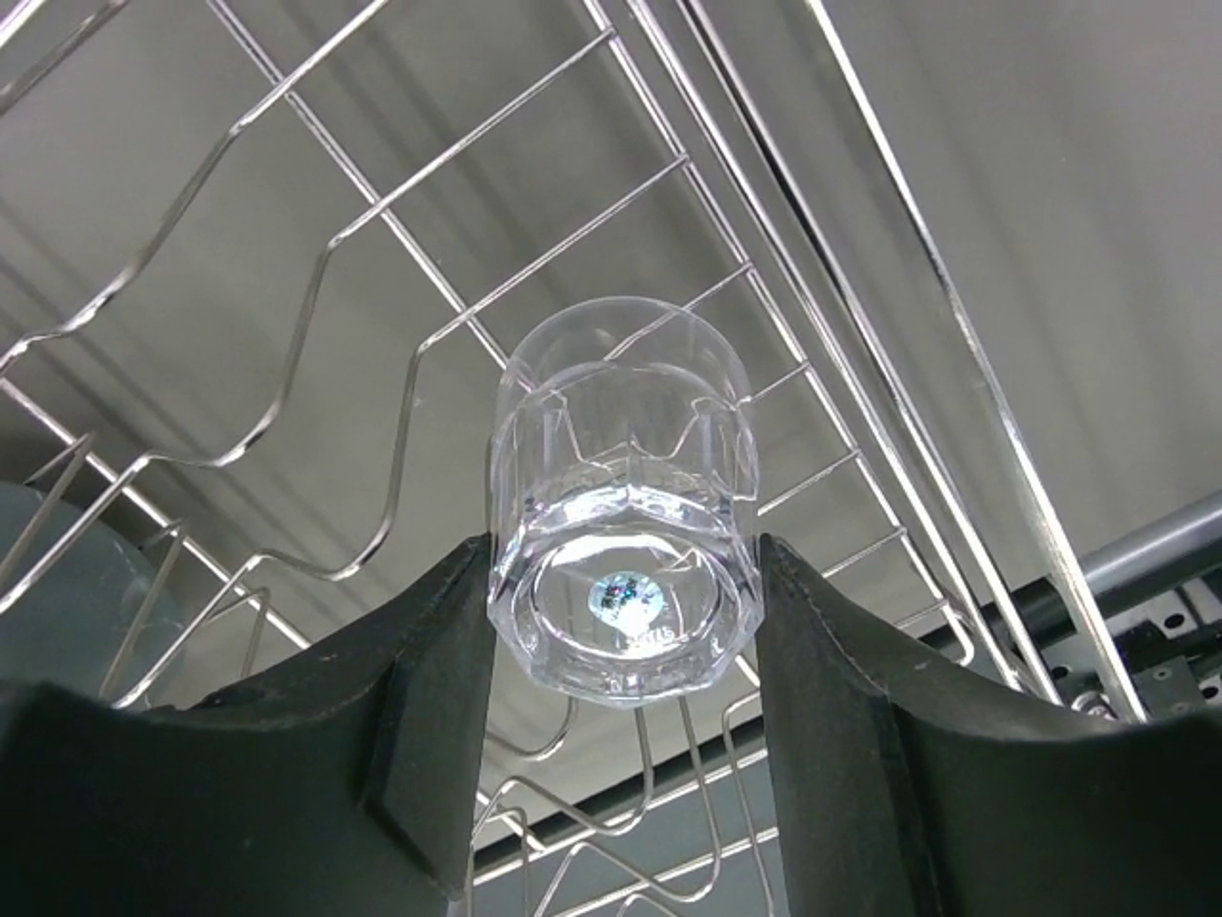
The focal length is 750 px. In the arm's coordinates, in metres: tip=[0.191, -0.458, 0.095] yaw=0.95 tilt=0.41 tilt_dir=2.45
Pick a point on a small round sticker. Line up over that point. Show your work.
Small round sticker: pixel (625, 600)
Where the gripper would land: (625, 555)
Offset right in the picture ≈ 0.000 m
Offset up in the picture ≈ 0.001 m
Picture right, in the arm's axes = (cos(yaw), sin(yaw)) = (cos(0.95), sin(0.95)) = (0.582, 0.813)
Picture up, in the arm's axes = (-sin(yaw), cos(yaw)) = (-0.813, 0.582)
Move = offset right × picture right + offset up × picture up = 0.000 × (0.582, 0.813) + 0.001 × (-0.813, 0.582) = (-0.001, 0.001) m
Target = tip + move = (0.191, -0.458) + (-0.001, 0.001) = (0.190, -0.457) m
Length of the move = √((-0.001)² + 0.001²) = 0.001 m
Lined up before the move (within 0.02 m)? 0.001 < 0.02, so yes
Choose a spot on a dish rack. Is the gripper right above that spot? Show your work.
Dish rack: pixel (669, 58)
Where the gripper would land: (625, 555)
Offset right in the picture ≈ 0.013 m
Offset up in the picture ≈ 0.090 m
Picture right, in the arm's axes = (cos(yaw), sin(yaw)) = (cos(0.95), sin(0.95)) = (0.582, 0.813)
Picture up, in the arm's axes = (-sin(yaw), cos(yaw)) = (-0.813, 0.582)
Move = offset right × picture right + offset up × picture up = 0.013 × (0.582, 0.813) + 0.090 × (-0.813, 0.582) = (-0.066, 0.063) m
Target = tip + move = (0.191, -0.458) + (-0.066, 0.063) = (0.125, -0.395) m
Length of the move = √((-0.066)² + 0.063²) = 0.091 m
Lined up (within 0.02 m)? 0.091 ≥ 0.02, so no
